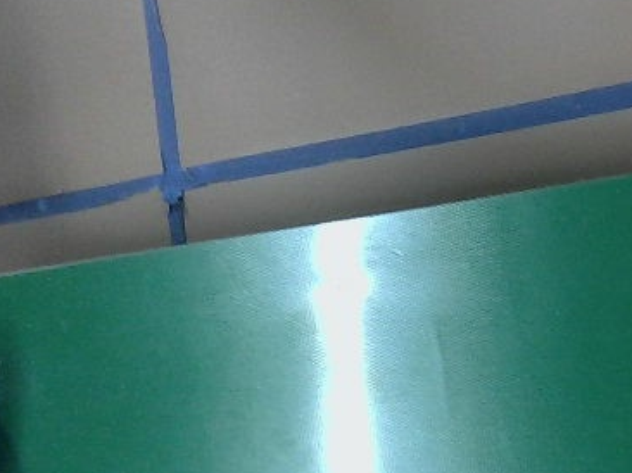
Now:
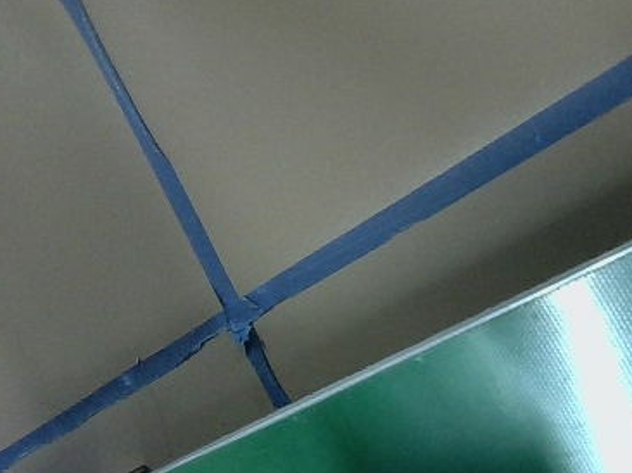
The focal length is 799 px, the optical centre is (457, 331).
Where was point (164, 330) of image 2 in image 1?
[99, 173]
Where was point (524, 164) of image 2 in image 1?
[446, 145]
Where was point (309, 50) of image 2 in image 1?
[319, 7]
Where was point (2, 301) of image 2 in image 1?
out of view
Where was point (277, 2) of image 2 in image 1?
out of view
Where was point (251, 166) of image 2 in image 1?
[236, 71]
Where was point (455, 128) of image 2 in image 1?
[406, 102]
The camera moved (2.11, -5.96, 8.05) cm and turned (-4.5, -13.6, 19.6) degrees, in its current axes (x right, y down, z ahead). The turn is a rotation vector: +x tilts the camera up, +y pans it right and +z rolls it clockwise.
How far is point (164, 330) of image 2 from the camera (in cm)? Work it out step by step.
Match in image 1: (99, 173)
Lens distortion: small
Without the rotation = (99, 173) rotated by (4.5, 13.6, -19.6) degrees = (263, 214)
Shift in y = 214 - 330 = -116 px
Pixels from centre = 214 - 331 = -117 px
Depth = (focal length * move down - pixels from centre * move ahead) / shift = (799 * (-5.96) - (-117) * 8.05) / (-116) = (-4762.04 - (-941.85)) / (-116) = -3820.19 / (-116) = 32.9 cm
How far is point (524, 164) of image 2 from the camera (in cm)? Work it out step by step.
Match in image 1: (446, 145)
Lens distortion: small
Without the rotation = (446, 145) rotated by (4.5, 13.6, -19.6) degrees = (561, 57)
Shift in y = 57 - 164 = -107 px
Pixels from centre = 57 - 331 = -274 px
Depth = (focal length * move down - pixels from centre * move ahead) / shift = (799 * (-5.96) - (-274) * 8.05) / (-107) = (-4762.04 - (-2205.7)) / (-107) = -2556.34 / (-107) = 23.9 cm
